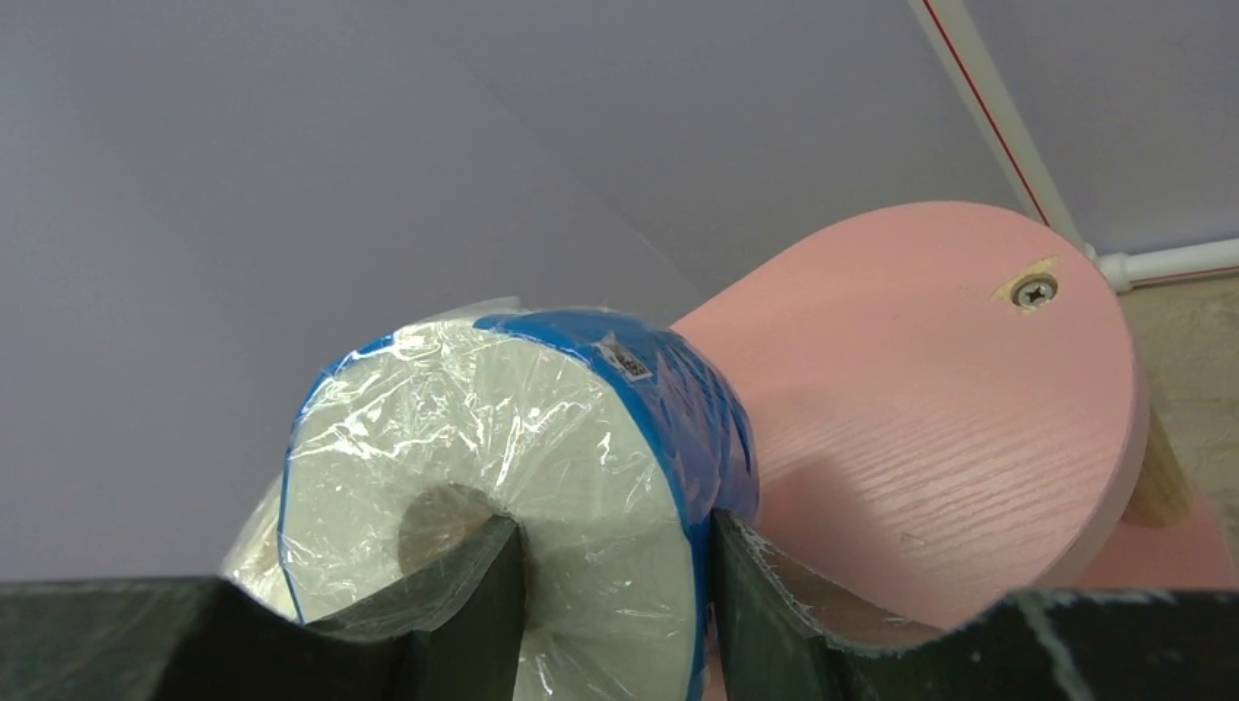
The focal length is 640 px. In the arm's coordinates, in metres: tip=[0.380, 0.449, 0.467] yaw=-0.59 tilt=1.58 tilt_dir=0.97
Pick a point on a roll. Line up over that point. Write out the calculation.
Roll: at (557, 419)
Spot straight below the gripper: (620, 514)
Offset right in the image ≈ 0.013 m (as if seen from straight overhead; perspective puts the point's pixel left of the landing spot)
Offset up in the image ≈ -0.002 m
Image right, in the arm's axes = (cos(yaw), sin(yaw)) = (cos(-0.59), sin(-0.59)) = (0.831, -0.556)
Image up, in the arm's axes = (-sin(yaw), cos(yaw)) = (0.556, 0.831)
Move = offset right * image right + offset up * image up = 0.013 * (0.831, -0.556) + (-0.002) * (0.556, 0.831) = (0.010, -0.009) m
Goal = tip + move = (0.380, 0.449) + (0.010, -0.009) = (0.390, 0.440) m
Length of the move = sqrt(0.010^2 + (-0.009)^2) = 0.013 m
Lined up before moving (within 0.02 m)? 0.013 < 0.02, so yes
